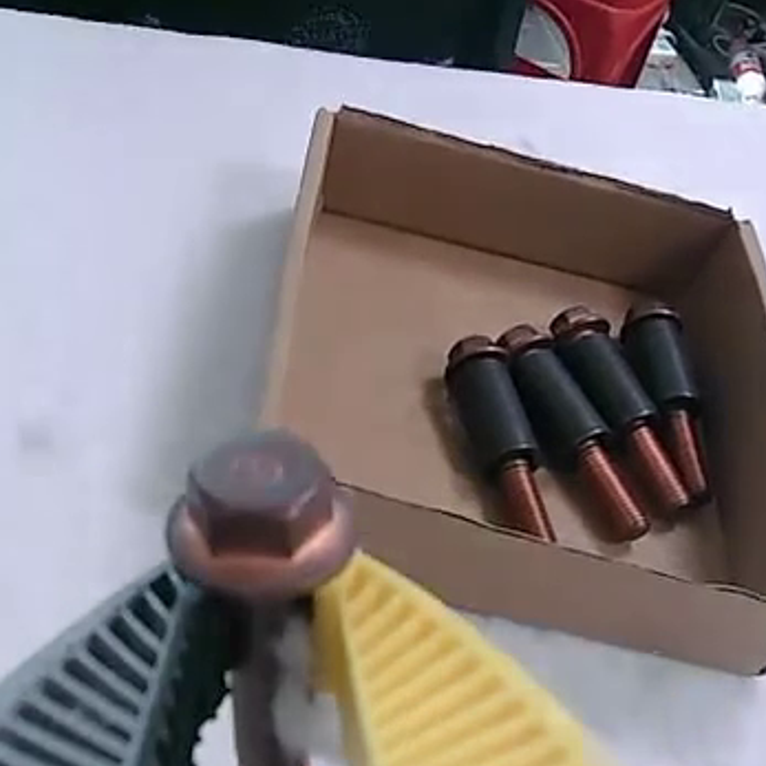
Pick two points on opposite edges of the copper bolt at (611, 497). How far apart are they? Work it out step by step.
Physical size: about 3.0 cm
Opposite edges: (581, 446), (635, 537)
Size in the image = sqrt((635 - 581)^2 + (537 - 446)^2) = 106 px
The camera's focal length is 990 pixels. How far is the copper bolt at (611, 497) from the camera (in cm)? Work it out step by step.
Distance from the camera = focal length * physical size / size in the image = 990 * 3.0 / 106 = 28.0 cm
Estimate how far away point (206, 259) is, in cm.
33.4
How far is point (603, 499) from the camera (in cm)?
29.5
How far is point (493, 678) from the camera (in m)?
0.100
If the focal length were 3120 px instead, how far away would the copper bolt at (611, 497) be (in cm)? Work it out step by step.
Distance from the camera = focal length * physical size / size in the image = 3120 * 3.0 / 106 = 88.3 cm
